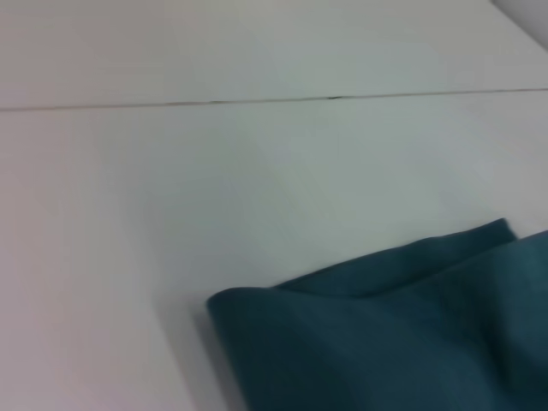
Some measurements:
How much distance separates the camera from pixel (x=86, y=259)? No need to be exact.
about 24 cm
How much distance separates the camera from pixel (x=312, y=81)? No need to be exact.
about 42 cm
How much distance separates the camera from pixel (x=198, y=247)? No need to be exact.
about 26 cm
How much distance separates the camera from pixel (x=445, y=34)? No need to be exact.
about 61 cm
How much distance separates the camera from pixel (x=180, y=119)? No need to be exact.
about 33 cm
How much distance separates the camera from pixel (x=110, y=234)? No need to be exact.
about 25 cm
